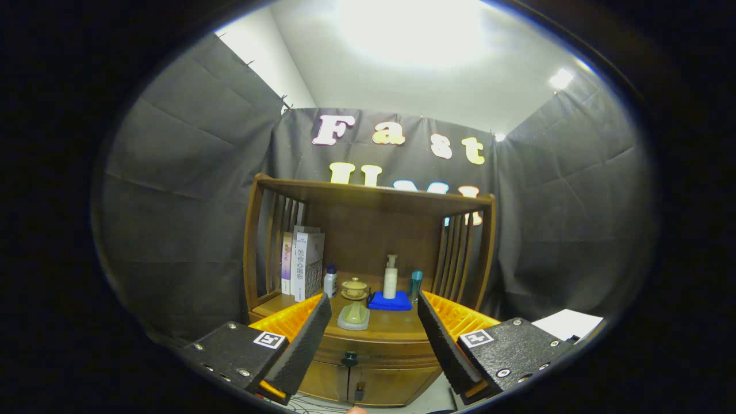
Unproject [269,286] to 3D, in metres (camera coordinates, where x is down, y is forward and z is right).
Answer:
(0.237, 0.449, -0.299)

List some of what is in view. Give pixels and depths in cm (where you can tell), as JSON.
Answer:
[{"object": "small white bottle", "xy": [330, 282], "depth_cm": 54.7}, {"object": "blue cloth", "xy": [390, 302], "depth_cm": 53.7}, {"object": "dark round knob", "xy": [349, 359]}, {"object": "pale green dish", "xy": [354, 315], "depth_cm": 38.8}, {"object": "lidded tea bowl", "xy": [354, 288], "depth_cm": 55.3}, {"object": "countertop", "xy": [397, 325], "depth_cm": 40.6}]

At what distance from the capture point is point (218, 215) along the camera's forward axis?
73.4 cm

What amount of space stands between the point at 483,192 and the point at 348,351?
134.8 centimetres

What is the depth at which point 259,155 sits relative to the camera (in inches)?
40.84

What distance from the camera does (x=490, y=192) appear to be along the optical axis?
47.49 inches

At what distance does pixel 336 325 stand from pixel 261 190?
1.376 feet

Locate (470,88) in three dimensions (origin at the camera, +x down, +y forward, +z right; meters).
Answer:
(-1.819, 1.603, 1.220)

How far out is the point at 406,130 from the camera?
130.0 cm

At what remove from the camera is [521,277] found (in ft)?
2.594

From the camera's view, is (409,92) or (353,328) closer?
(353,328)

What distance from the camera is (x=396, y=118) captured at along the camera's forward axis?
133.6cm

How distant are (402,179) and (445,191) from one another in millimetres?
302

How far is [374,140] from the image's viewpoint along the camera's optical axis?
1.258 metres

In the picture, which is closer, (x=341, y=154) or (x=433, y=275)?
(x=433, y=275)

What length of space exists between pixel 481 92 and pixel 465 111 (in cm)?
47.9

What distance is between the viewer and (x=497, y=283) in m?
1.006

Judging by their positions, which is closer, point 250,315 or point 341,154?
point 250,315
